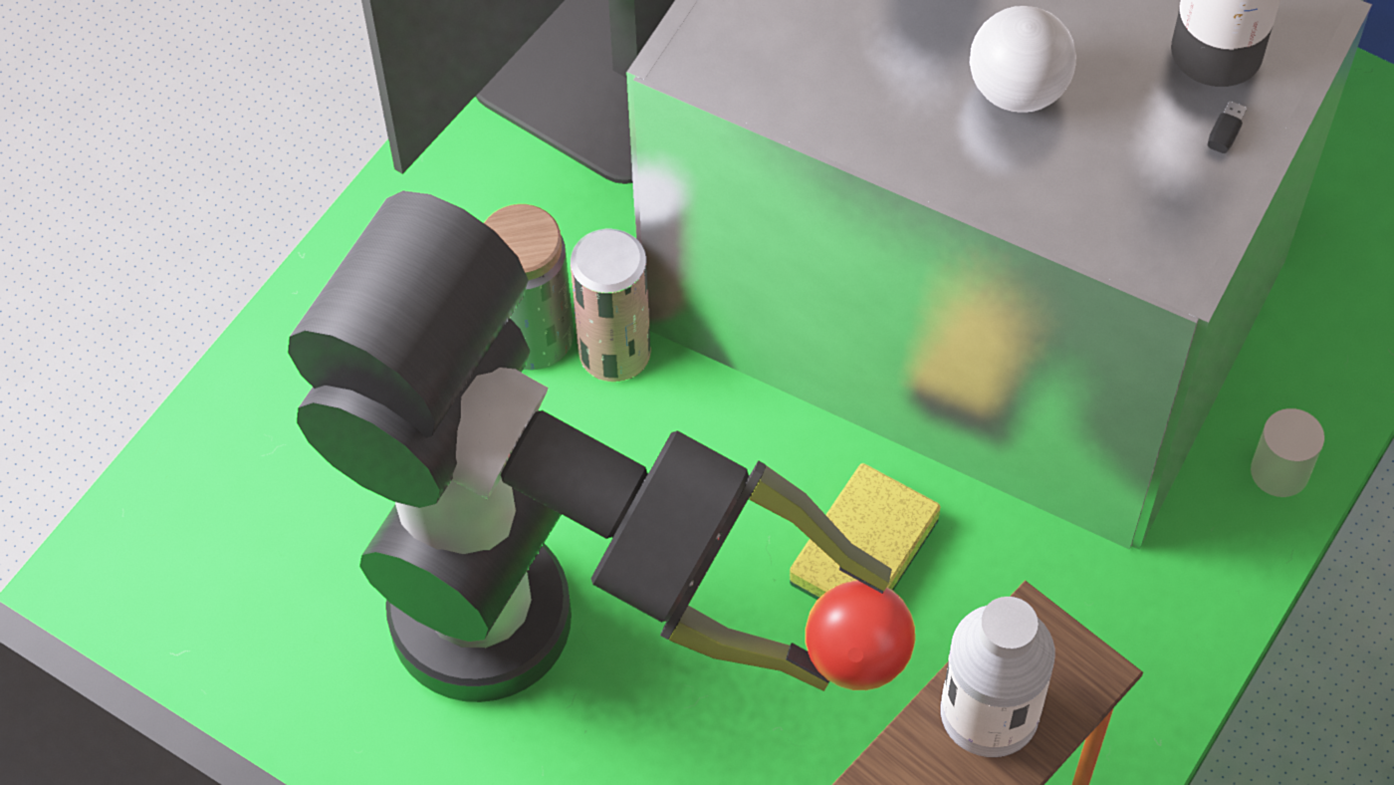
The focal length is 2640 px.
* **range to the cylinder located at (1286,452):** 186 cm.
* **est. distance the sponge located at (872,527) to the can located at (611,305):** 24 cm.
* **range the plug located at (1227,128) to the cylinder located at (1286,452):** 29 cm.
